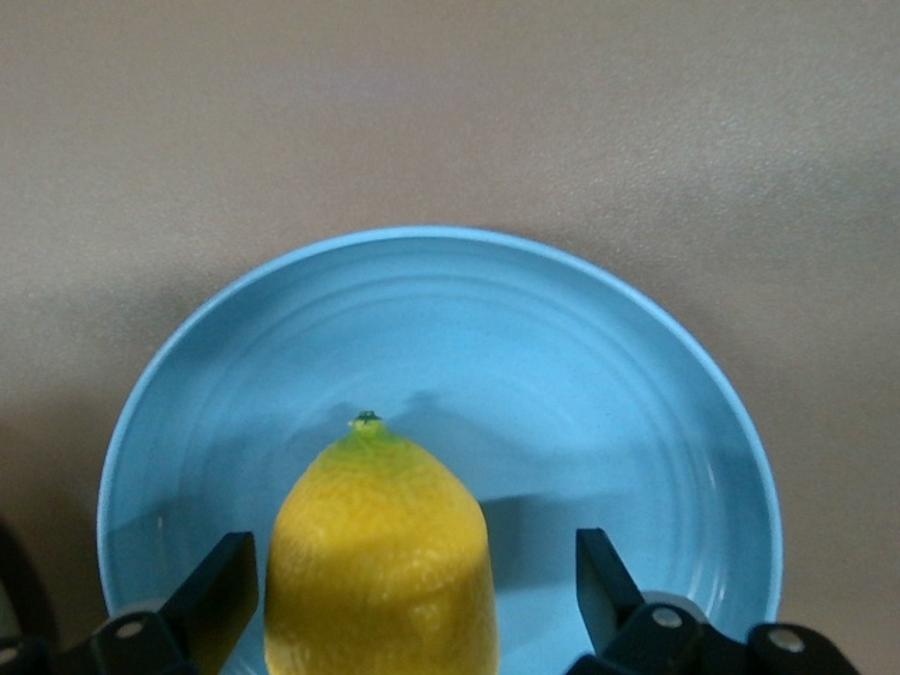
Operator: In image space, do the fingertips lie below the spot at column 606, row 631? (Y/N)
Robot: N.
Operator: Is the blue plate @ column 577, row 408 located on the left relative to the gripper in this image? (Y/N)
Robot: N
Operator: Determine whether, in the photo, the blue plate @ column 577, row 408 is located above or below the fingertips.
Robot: In the photo, the blue plate @ column 577, row 408 is above the fingertips.
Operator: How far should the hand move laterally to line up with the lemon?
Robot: Roughly 0.6 centimeters to the left.
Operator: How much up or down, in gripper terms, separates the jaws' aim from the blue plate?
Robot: Go 3.9 centimeters up.
